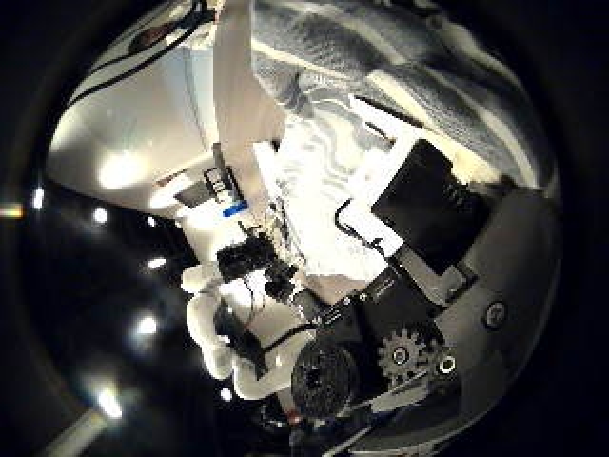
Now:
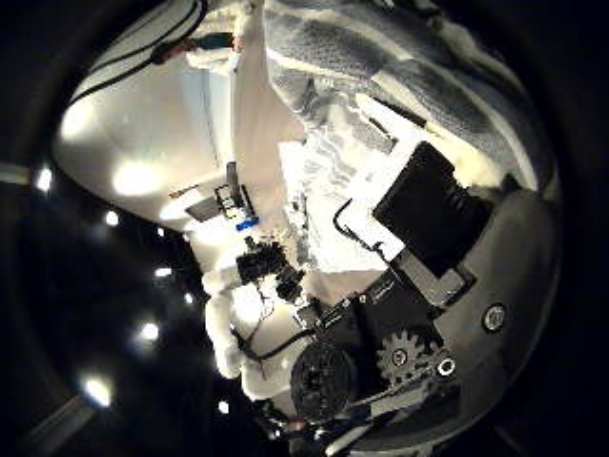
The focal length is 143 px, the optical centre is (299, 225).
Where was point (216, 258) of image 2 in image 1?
[210, 242]
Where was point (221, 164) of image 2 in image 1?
[208, 146]
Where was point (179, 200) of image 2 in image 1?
[168, 187]
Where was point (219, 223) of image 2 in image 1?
[211, 207]
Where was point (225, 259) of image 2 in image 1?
[219, 244]
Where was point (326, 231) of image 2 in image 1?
[321, 229]
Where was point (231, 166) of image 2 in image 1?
[216, 148]
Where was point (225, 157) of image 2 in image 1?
[211, 138]
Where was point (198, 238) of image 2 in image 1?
[191, 224]
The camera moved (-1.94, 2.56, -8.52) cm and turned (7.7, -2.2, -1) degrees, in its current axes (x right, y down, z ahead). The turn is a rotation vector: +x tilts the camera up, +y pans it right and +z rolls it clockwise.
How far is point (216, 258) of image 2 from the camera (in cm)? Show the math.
Match in image 1: (210, 242)
Lens distortion: too large to triangulate
Depth: about 444.7 cm
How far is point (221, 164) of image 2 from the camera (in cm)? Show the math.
Match in image 1: (208, 146)
Lens distortion: too large to triangulate
Depth: about 243.9 cm
